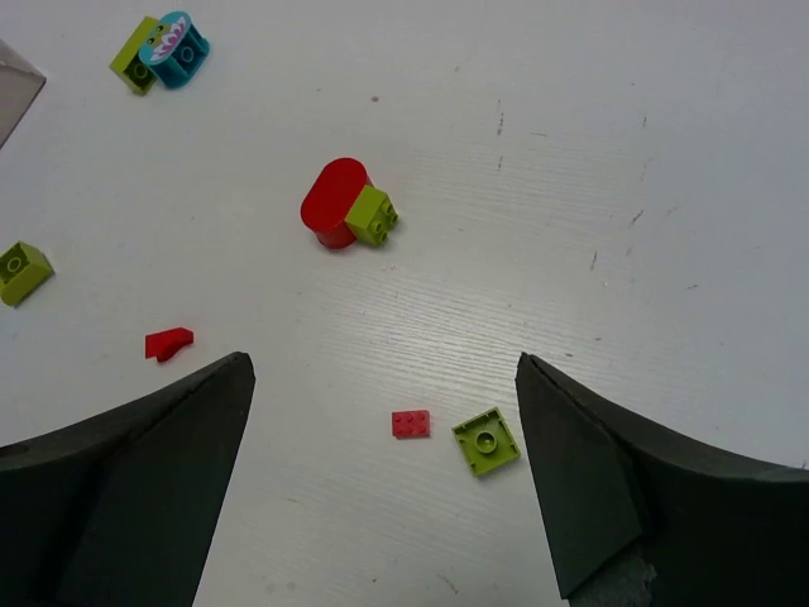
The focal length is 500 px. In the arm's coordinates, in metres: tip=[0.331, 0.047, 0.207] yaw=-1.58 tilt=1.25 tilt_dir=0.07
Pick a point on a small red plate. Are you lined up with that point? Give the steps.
Small red plate: pixel (411, 425)
Going straight down, the gripper lands at: (453, 433)
Gap right in the image ≈ -0.028 m
Gap up in the image ≈ 0.006 m
Image right, in the arm's axes = (cos(yaw), sin(yaw)) = (cos(-1.58), sin(-1.58)) = (-0.009, -1.000)
Image up, in the arm's axes = (-sin(yaw), cos(yaw)) = (1.000, -0.009)
Move = gap right · image right + gap up · image up = -0.028 · (-0.009, -1.000) + 0.006 · (1.000, -0.009) = (0.006, 0.028) m
New position = tip + move = (0.331, 0.047) + (0.006, 0.028) = (0.337, 0.075) m
Distance to move = √(0.006² + 0.028²) = 0.029 m
Lined up (within 0.02 m)? 0.029 ≥ 0.02, so no
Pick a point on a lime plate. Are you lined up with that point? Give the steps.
Lime plate: pixel (486, 441)
Going straight down, the gripper lands at: (453, 433)
Gap right in the image ≈ 0.020 m
Gap up in the image ≈ -0.006 m
Image right, in the arm's axes = (cos(yaw), sin(yaw)) = (cos(-1.58), sin(-1.58)) = (-0.009, -1.000)
Image up, in the arm's axes = (-sin(yaw), cos(yaw)) = (1.000, -0.009)
Move = gap right · image right + gap up · image up = 0.020 · (-0.009, -1.000) + (-0.006) · (1.000, -0.009) = (-0.006, -0.020) m
New position = tip + move = (0.331, 0.047) + (-0.006, -0.020) = (0.325, 0.027) m
Distance to move = √((-0.006)² + (-0.020)²) = 0.021 m
Lined up (within 0.02 m)? 0.021 ≥ 0.02, so no
